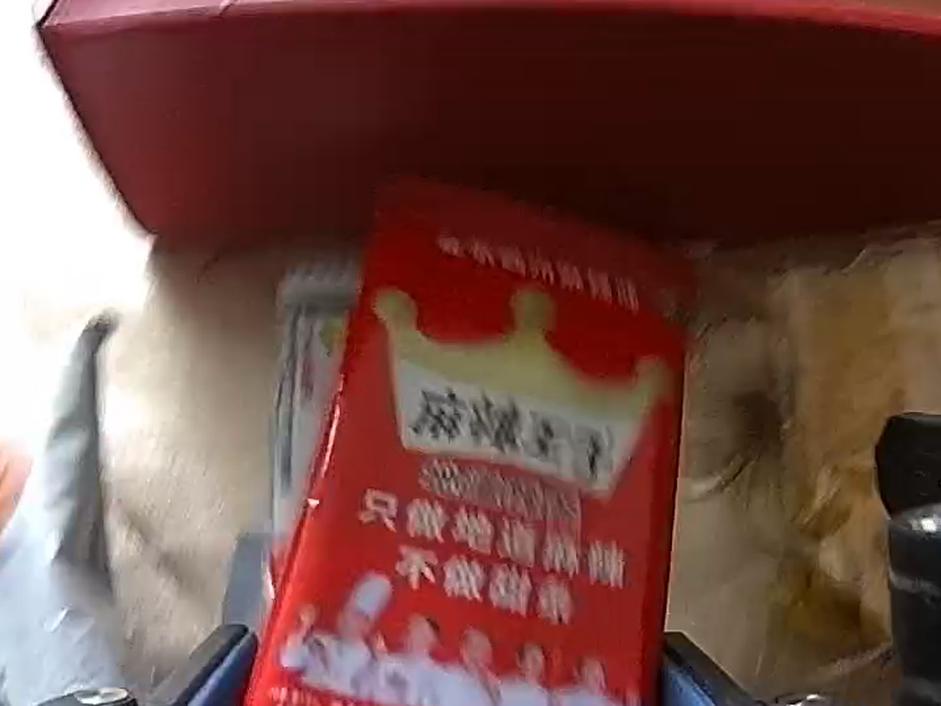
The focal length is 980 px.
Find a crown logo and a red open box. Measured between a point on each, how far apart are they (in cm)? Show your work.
Crown logo: pixel (519, 404), depth ~ 15.0 cm
Red open box: pixel (700, 129), depth ~ 16.2 cm
Gap in the image plane ~ 5.9 cm
Depth gap = 16.2 - 15.0 = 1.2 cm
Straight-line distance = sqrt(gap in the image plane**2 + depth gap**2) = sqrt(5.9**2 + 1.2**2) = 6.0 cm
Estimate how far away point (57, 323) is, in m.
0.193
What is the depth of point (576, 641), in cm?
13.5
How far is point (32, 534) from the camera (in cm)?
14.2
